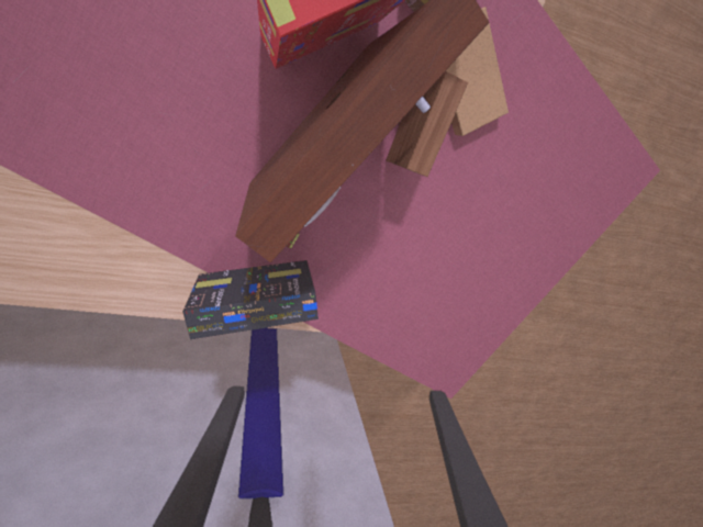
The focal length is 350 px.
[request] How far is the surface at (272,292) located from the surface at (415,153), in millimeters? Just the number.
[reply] 187
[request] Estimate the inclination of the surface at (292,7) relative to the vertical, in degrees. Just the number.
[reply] 90
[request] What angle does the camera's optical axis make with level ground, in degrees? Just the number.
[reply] 64
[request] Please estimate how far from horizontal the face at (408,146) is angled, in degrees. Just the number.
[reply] 90
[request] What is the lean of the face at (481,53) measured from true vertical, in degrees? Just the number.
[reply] 90
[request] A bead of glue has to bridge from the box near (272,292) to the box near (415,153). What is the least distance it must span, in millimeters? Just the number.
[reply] 142
